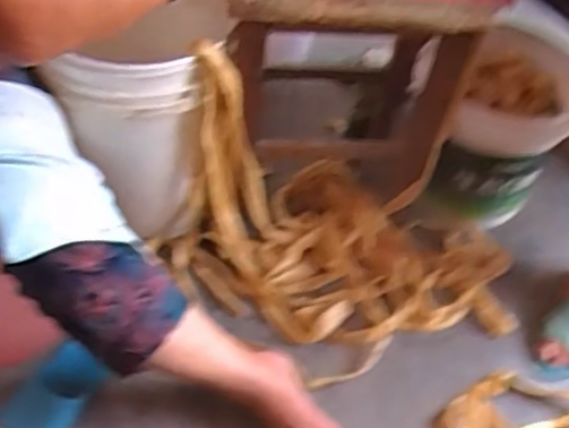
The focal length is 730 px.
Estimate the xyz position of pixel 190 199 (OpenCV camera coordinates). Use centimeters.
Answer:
(-14.5, -2.2, 112.0)

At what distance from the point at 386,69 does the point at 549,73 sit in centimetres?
27.4

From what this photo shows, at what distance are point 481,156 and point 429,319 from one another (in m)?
0.26

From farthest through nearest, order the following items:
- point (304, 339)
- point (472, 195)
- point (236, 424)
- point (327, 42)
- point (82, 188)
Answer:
point (327, 42), point (472, 195), point (304, 339), point (236, 424), point (82, 188)

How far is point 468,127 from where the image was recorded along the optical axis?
3.570 feet

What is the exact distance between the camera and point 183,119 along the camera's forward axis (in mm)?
977

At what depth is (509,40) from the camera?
4.116 ft

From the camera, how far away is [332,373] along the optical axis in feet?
3.36

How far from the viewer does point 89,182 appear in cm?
78.0

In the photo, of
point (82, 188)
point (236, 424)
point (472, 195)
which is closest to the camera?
point (82, 188)

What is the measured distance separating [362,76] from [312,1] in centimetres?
38.0

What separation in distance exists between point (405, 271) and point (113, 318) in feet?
1.69

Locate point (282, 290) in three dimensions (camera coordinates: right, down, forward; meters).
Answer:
(-0.004, 0.116, 1.111)

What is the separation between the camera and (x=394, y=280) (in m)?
1.14

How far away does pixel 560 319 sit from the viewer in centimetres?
110.9

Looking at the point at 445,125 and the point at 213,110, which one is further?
the point at 445,125

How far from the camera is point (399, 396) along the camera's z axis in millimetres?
1033

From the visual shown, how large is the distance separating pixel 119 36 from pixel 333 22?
41.9 cm

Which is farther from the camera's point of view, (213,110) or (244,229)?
(244,229)

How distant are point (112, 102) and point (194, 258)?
31.4cm

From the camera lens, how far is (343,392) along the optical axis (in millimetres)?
1041

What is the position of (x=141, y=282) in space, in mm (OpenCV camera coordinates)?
(-160, 77, 814)

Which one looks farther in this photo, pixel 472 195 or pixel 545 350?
pixel 472 195
